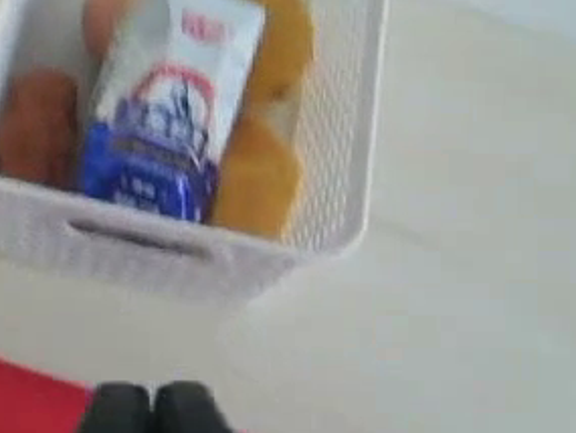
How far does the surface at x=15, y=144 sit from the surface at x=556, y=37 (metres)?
0.293
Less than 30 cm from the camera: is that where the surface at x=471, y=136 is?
No.
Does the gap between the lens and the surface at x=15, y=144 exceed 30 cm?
Yes.
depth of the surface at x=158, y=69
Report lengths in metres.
0.357
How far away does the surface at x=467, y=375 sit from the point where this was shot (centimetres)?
43.5
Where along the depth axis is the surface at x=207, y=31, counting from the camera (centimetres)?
36.6
